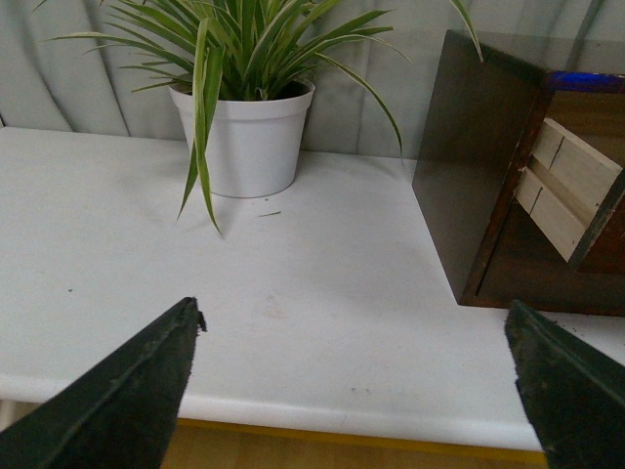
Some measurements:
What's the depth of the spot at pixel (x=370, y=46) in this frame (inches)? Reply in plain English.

The depth is 21.6 inches.

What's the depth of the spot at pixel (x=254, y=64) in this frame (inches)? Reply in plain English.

The depth is 17.2 inches.

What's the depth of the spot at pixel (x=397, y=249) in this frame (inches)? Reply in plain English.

The depth is 17.4 inches.

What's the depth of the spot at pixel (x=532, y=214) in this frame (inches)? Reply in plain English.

The depth is 10.9 inches.

